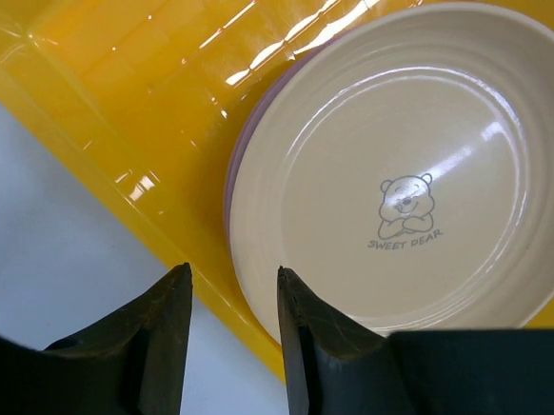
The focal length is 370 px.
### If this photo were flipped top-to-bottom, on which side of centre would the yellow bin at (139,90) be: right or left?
left

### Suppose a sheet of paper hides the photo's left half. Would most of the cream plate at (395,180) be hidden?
no

